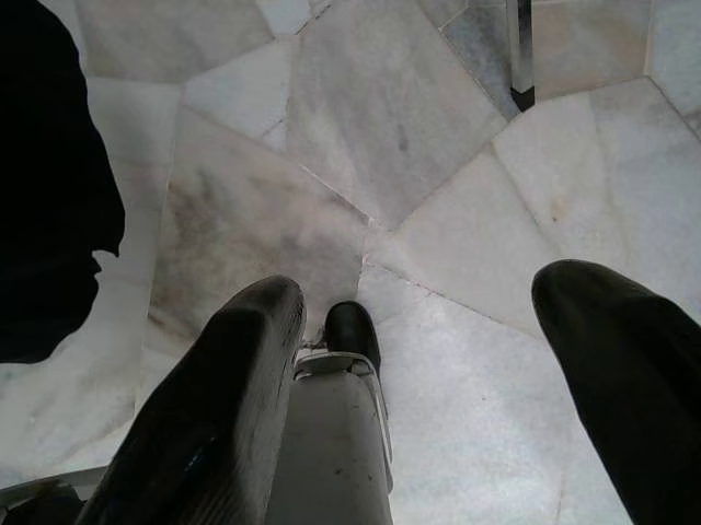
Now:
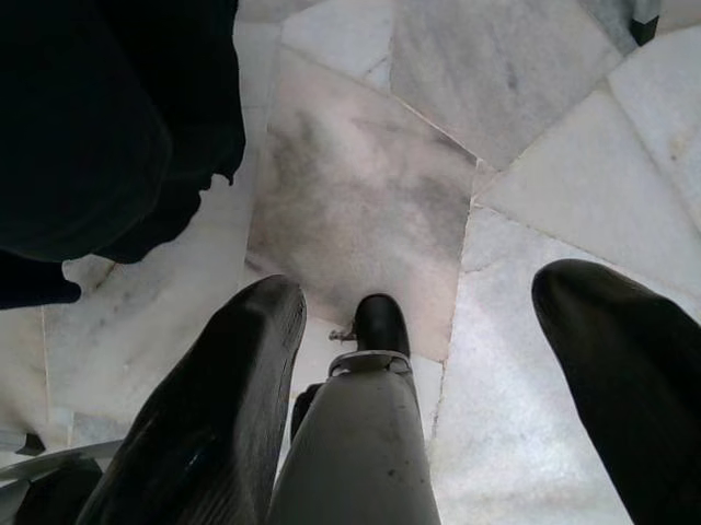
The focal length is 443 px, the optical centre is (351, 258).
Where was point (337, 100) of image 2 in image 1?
[237, 159]
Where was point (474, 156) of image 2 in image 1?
[366, 216]
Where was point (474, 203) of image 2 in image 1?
[366, 262]
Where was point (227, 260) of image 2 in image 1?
[130, 315]
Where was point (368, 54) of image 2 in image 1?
[266, 115]
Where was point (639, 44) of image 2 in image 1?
[521, 110]
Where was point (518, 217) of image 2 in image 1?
[408, 275]
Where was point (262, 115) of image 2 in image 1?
[165, 174]
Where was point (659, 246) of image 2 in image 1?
hidden
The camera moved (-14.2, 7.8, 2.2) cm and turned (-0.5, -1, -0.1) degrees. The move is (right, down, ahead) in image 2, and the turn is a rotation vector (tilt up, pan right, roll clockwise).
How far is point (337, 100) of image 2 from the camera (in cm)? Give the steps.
In image 1: (237, 159)
Lens distortion: small
Corrected for the turn = (237, 159) rotated by (0.5, 1, 0.1) degrees = (245, 155)
Disparity in x = 245 - 337 = -92 px
Pixels from centre = 245 - 351 = -106 px
Depth = (focal length · move right - pixels from centre · move ahead) / disparity = (443 · (-14.2) - (-106) · 2.2) / (-92) = (-6290.6 - (-233.2)) / (-92) = -6057.4 / (-92) = 65.8 cm
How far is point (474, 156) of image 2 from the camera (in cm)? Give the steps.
In image 1: (366, 216)
Lens distortion: small
Corrected for the turn = (366, 216) rotated by (0.5, 1, 0.1) degrees = (374, 212)
Disparity in x = 374 - 474 = -100 px
Pixels from centre = 374 - 351 = 23 px
Depth = (focal length · move right - pixels from centre · move ahead) / disparity = (443 · (-14.2) - 23 · 2.2) / (-100) = (-6290.6 - 50.6) / (-100) = -6341.2 / (-100) = 63.4 cm
